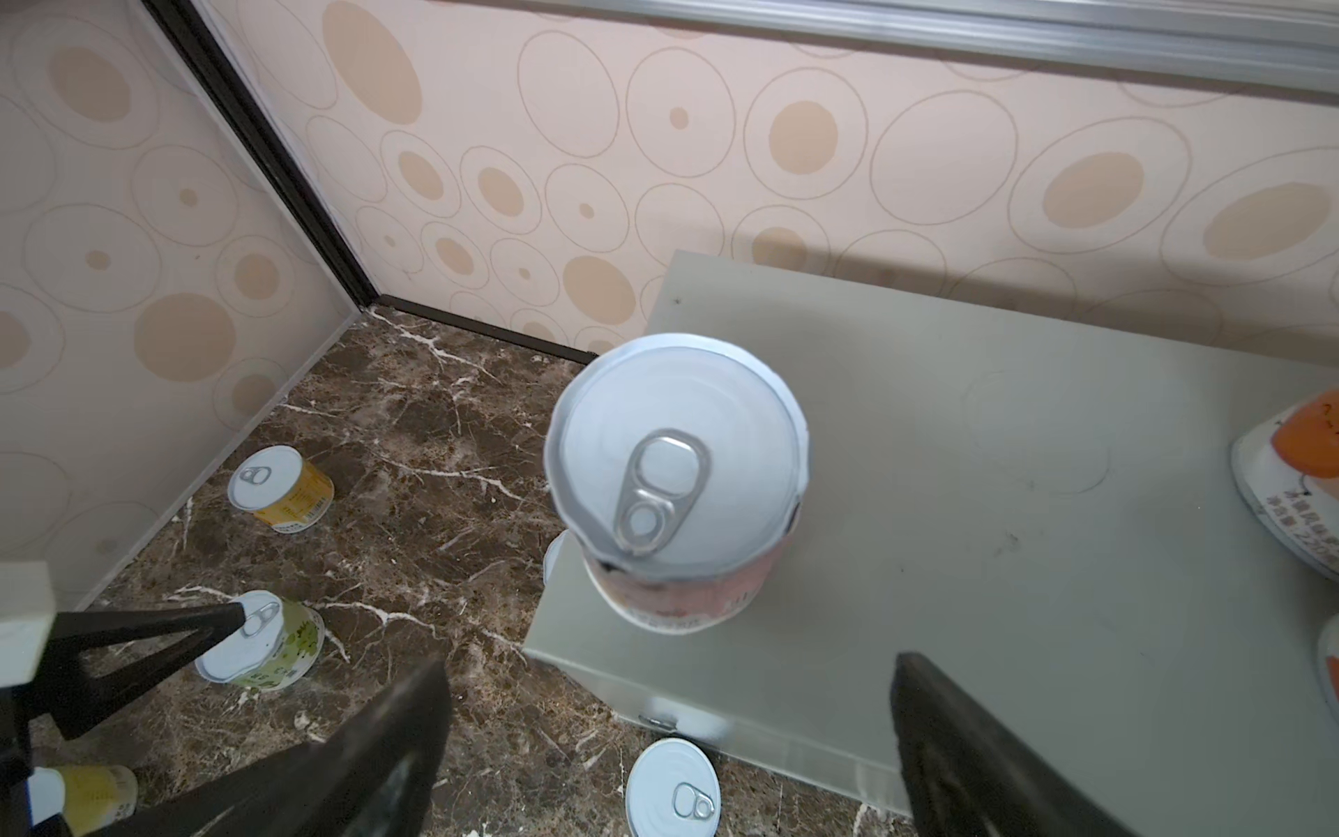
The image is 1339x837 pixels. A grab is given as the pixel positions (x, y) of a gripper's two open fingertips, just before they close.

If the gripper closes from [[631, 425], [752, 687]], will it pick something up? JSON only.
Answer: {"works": false, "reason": "finger_hits_object"}

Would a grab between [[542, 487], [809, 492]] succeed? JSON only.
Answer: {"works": true}

